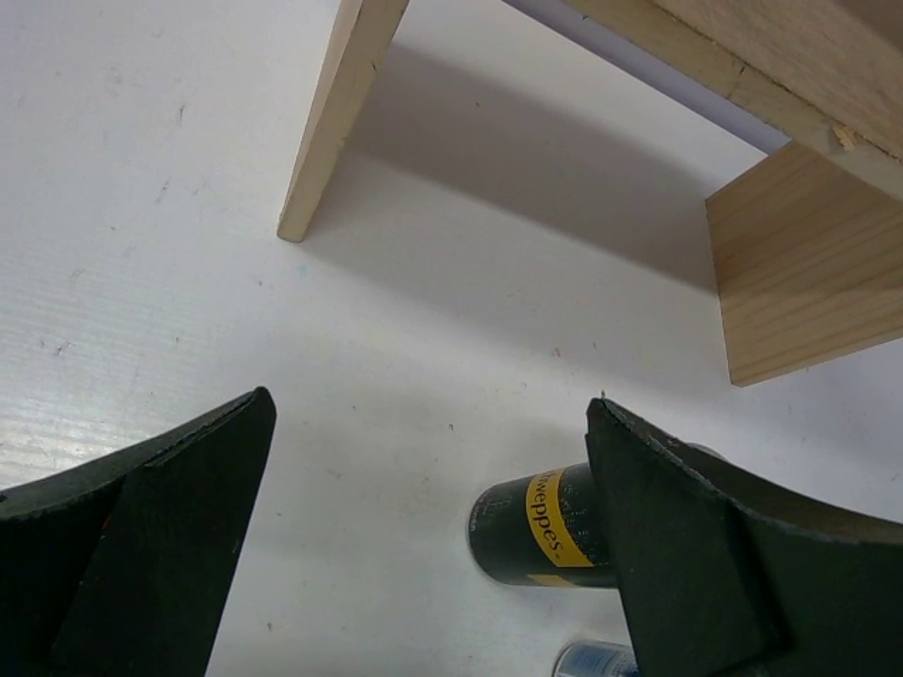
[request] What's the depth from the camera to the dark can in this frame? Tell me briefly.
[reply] Looks like 25.7 cm.
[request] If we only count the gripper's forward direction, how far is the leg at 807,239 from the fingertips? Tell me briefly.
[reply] It's 26.3 cm.
